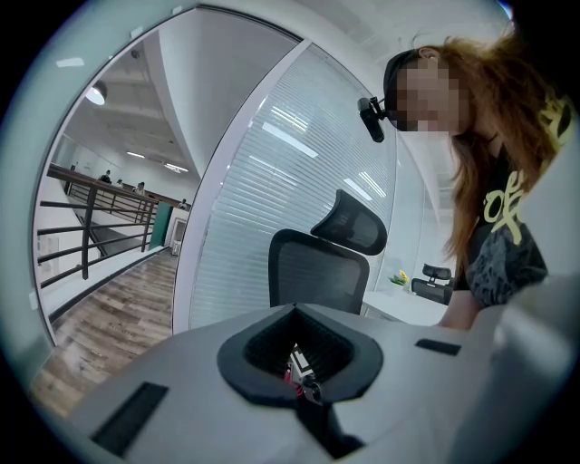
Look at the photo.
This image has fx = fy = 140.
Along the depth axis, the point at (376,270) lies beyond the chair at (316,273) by 38.7 cm.
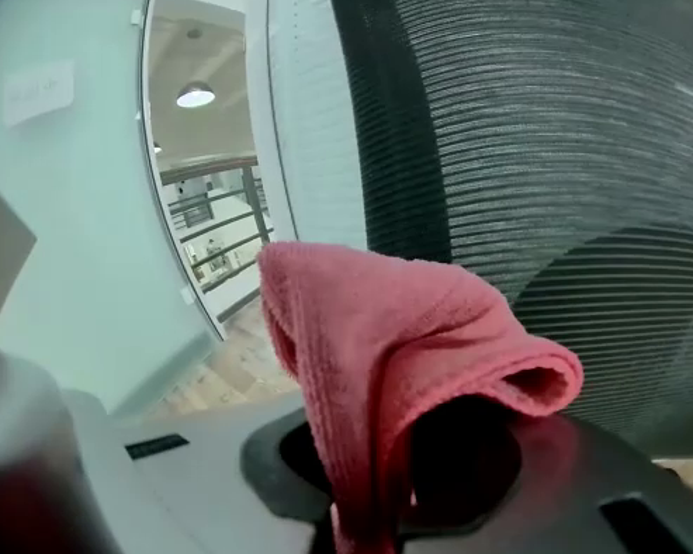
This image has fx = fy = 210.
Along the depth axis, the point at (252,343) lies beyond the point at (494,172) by 106.5 cm.
